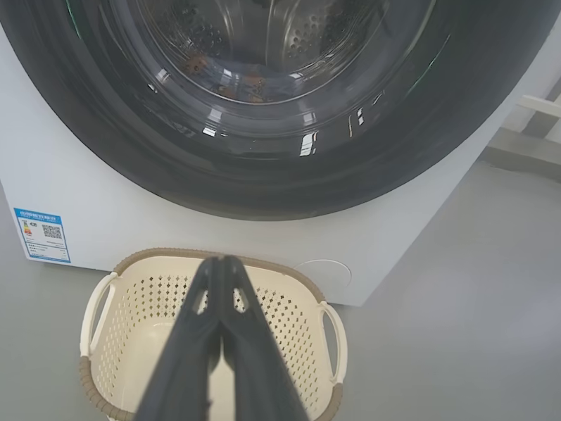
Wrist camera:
Tell me the distance from the viewpoint to the spot at pixel (498, 298). Answer in centimetres.
76.2 centimeters

Tell me the distance from the viewpoint to the spot at pixel (440, 237). Answer in centimetres.
87.4 centimeters

Tell me the distance from the viewpoint to the spot at pixel (166, 225). Answer in centimetres.
45.8 centimeters

Tell me the distance from the viewpoint to the spot at pixel (415, 9). Answer in centimetres.
31.6 centimeters

Tell me the distance from the viewpoint to the spot at pixel (146, 327). Answer in centimetres.
48.7 centimeters

